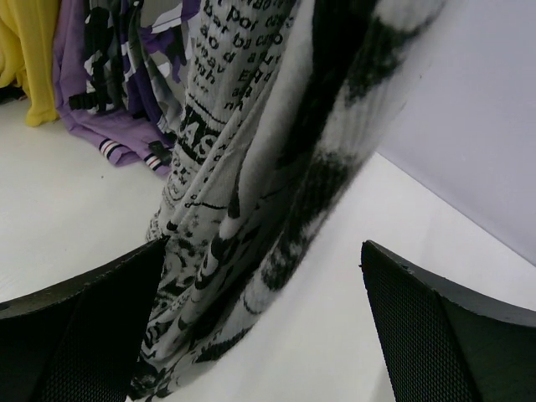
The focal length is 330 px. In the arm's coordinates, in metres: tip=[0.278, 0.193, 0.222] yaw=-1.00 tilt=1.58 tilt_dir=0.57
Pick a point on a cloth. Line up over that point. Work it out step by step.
Cloth: pixel (27, 21)
Spot straight below the gripper: (187, 364)
Offset right in the picture ~ -0.203 m
Offset up in the picture ~ 0.232 m
Picture right, in the arm's axes = (cos(yaw), sin(yaw)) = (cos(-1.00), sin(-1.00)) = (0.540, -0.841)
Picture up, in the arm's axes = (-sin(yaw), cos(yaw)) = (0.841, 0.540)
Move = offset right * picture right + offset up * picture up = -0.203 * (0.540, -0.841) + 0.232 * (0.841, 0.540) = (0.085, 0.296) m
New position = tip + move = (0.278, 0.193) + (0.085, 0.296) = (0.363, 0.489) m
Length of the move = sqrt(0.085**2 + 0.296**2) = 0.308 m
Lined up before the move (within 0.02 m)? 0.308 >= 0.02, so no
